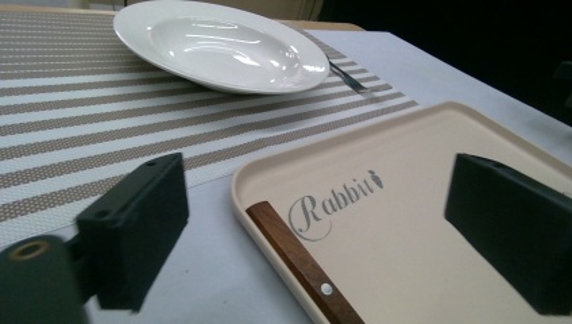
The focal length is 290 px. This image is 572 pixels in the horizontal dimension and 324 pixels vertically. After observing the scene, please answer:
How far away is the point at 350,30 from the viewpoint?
658 mm

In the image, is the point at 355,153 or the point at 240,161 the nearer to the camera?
the point at 240,161

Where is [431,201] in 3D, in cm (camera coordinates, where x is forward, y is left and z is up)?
(23.8, -11.8, -3.2)

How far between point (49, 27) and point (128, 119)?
174 millimetres

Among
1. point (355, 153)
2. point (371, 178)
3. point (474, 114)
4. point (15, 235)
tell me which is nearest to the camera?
point (15, 235)

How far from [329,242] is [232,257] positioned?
60 millimetres

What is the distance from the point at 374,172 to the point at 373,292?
0.11 metres

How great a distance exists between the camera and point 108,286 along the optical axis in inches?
2.51

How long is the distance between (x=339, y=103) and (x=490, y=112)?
0.919ft

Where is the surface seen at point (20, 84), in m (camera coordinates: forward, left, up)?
(0.217, 0.198, 0.058)

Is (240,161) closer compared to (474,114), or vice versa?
(240,161)

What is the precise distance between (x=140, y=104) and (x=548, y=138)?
1.760 feet

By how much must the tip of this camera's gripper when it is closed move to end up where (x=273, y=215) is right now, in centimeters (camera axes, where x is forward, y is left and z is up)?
(5.9, 1.7, -2.9)

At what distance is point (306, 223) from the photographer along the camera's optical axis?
187 millimetres

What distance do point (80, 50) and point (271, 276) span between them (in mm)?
275

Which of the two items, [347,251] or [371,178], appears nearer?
[347,251]

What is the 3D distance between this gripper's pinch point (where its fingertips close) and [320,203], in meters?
0.10

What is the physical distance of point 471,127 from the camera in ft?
1.23

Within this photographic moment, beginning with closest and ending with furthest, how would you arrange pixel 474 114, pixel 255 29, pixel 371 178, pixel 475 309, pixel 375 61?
pixel 475 309 → pixel 371 178 → pixel 255 29 → pixel 474 114 → pixel 375 61

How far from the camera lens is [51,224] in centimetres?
14.6

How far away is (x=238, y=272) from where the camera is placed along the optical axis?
6.03 inches

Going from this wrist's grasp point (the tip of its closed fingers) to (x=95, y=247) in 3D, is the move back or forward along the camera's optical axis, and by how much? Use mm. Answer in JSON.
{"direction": "back", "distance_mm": 50}

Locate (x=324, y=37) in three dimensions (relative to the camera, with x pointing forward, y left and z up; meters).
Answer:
(0.520, -0.069, 0.223)

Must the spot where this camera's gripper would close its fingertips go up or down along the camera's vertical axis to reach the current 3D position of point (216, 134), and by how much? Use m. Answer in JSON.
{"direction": "up", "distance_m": 0.024}

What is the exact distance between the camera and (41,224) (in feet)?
0.47

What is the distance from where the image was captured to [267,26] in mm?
372

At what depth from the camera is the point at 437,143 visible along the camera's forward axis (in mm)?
316
